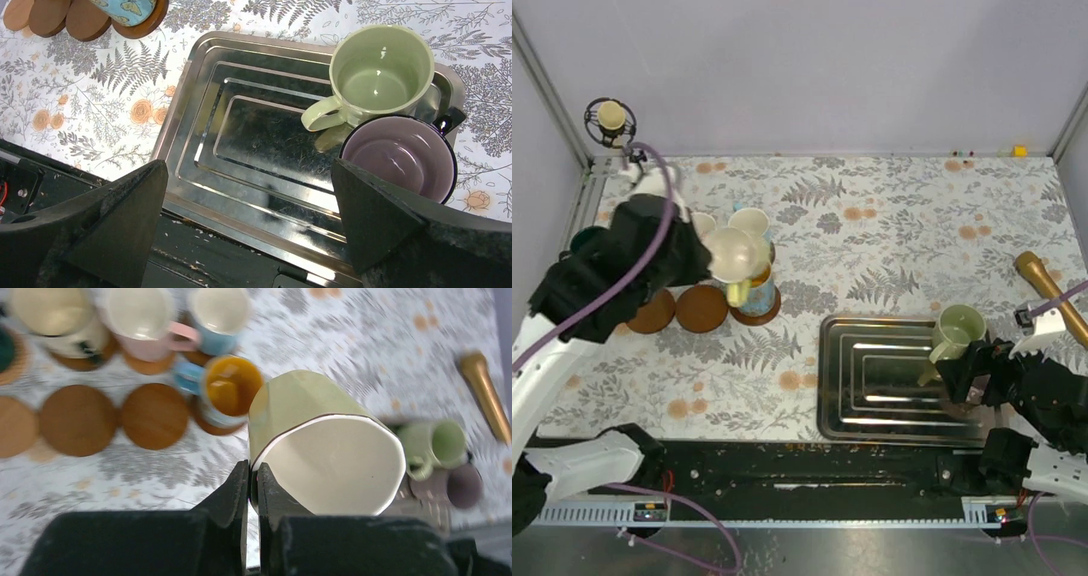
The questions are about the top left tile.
> How far away is the mauve ceramic mug at (398, 157) from the hand's fingertips in centimetres? Just the number.
22.9
> Ignoring left-right and up-down, how far ahead of the fingers along the gripper's pointing direction is the rectangular steel tray at (232, 134) in centimetres? Just the number.
16.4
> What lateral correction lines the TCP up with the rectangular steel tray at (232, 134) in centimetres? Just the number. Positive means right.
-2.4
